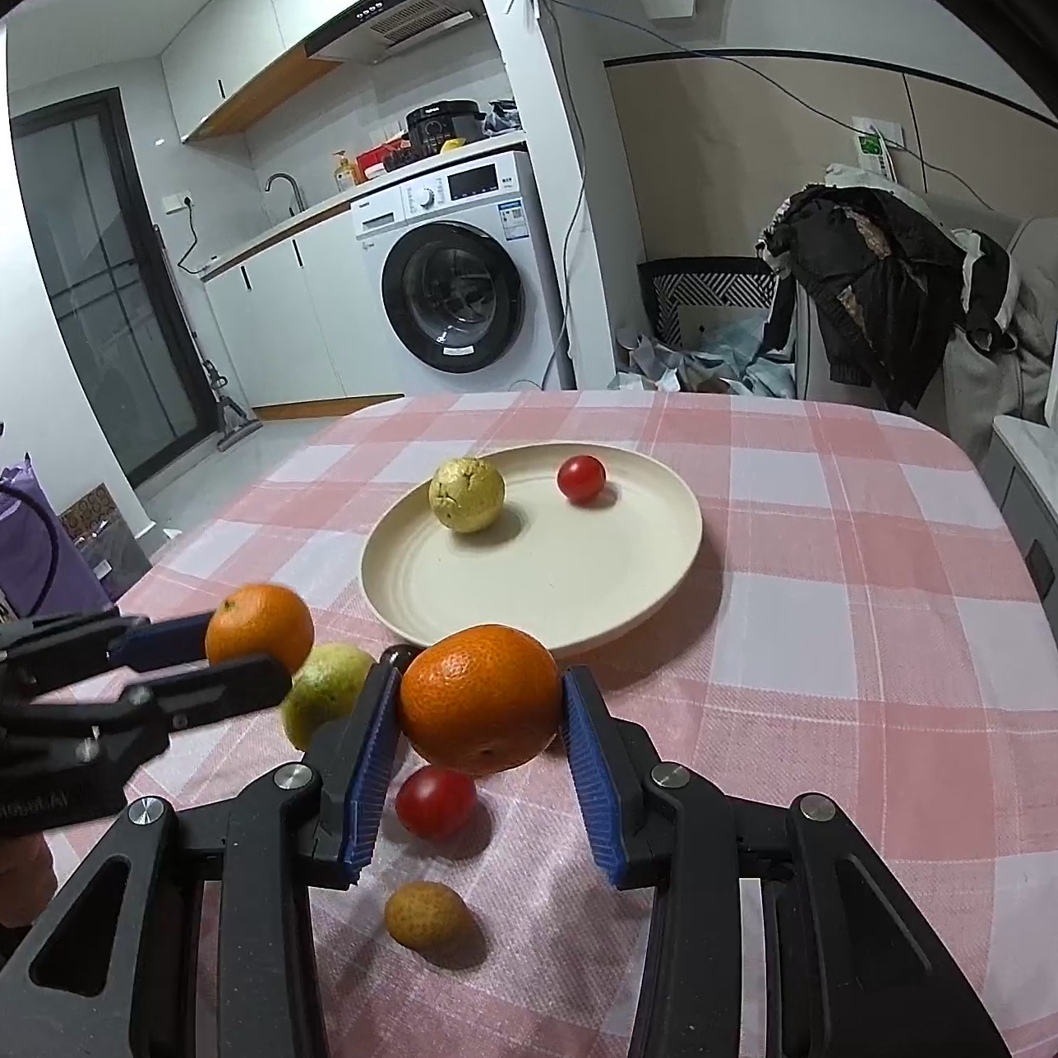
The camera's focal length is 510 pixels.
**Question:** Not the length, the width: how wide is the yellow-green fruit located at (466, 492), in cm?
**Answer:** Roughly 4.5 cm

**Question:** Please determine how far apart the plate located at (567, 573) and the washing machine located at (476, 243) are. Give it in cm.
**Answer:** Roughly 120.5 cm

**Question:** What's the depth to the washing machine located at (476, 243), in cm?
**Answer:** Roughly 113.9 cm

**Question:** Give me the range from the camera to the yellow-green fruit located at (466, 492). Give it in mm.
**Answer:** Roughly 295 mm

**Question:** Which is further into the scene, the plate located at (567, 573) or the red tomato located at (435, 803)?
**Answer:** The plate

